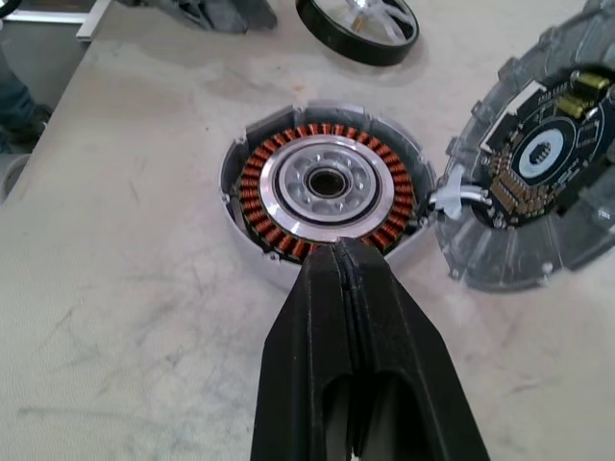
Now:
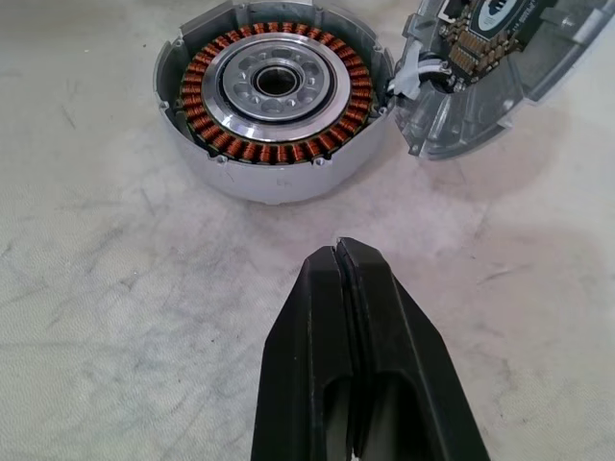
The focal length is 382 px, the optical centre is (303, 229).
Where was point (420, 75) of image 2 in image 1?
[462, 199]
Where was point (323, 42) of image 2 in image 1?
[370, 147]
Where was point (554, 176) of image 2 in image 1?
[583, 292]
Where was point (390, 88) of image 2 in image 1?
[432, 201]
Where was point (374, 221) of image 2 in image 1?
hidden
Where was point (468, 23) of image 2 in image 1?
[509, 162]
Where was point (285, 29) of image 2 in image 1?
[337, 131]
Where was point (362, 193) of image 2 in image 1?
hidden
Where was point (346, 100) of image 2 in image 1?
[389, 206]
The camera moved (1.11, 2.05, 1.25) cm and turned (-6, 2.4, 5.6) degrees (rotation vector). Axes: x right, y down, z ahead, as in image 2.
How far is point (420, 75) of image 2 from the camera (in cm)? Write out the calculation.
Match in image 1: (462, 199)
Lens distortion: small
Corrected for the turn = (462, 199) rotated by (6, -2.4, -5.6) degrees = (440, 144)
Shift in y = 144 - 75 = 69 px
Pixels from centre = 144 - 229 = -85 px
Depth = (focal length * move down - pixels from centre * move ahead) / shift = (382 * 2.05 - (-85) * 1.25) / 69 = (783.1 - (-106.25)) / 69 = 889.35 / 69 = 12.9 cm
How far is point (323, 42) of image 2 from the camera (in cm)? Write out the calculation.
Match in image 1: (370, 147)
Lens distortion: small
Corrected for the turn = (370, 147) rotated by (6, -2.4, -5.6) degrees = (345, 99)
Shift in y = 99 - 42 = 57 px
Pixels from centre = 99 - 229 = -130 px
Depth = (focal length * move down - pixels from centre * move ahead) / shift = (382 * 2.05 - (-130) * 1.25) / 57 = (783.1 - (-162.5)) / 57 = 945.6 / 57 = 16.6 cm
